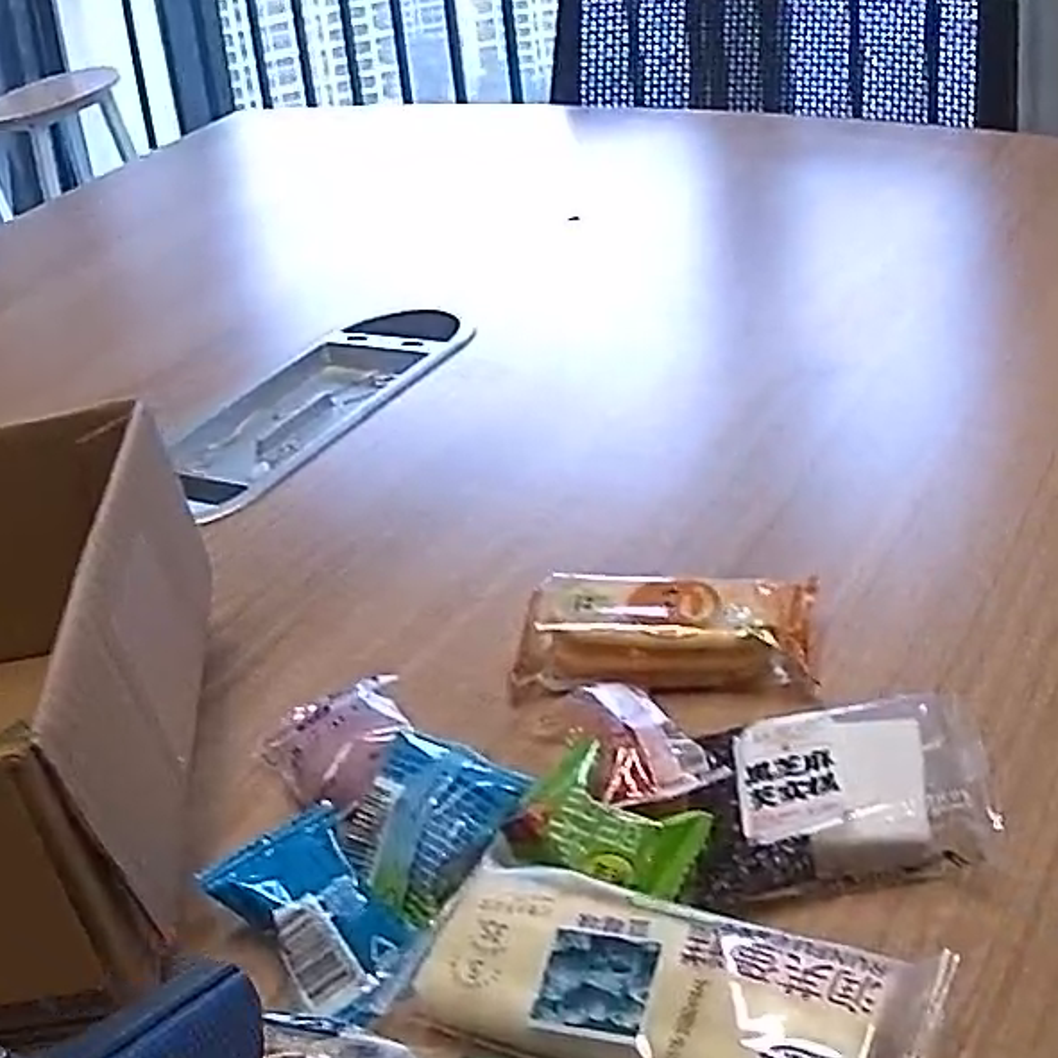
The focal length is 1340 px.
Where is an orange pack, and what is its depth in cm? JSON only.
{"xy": [666, 629], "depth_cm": 43.8}
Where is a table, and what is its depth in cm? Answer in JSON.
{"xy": [827, 333], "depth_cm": 68.4}
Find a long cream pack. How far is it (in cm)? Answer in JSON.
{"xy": [677, 998], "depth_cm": 30.8}
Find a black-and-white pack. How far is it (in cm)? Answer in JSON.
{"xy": [836, 790], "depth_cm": 37.0}
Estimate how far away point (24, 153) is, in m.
2.053
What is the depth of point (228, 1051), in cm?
11.9
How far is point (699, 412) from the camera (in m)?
0.618
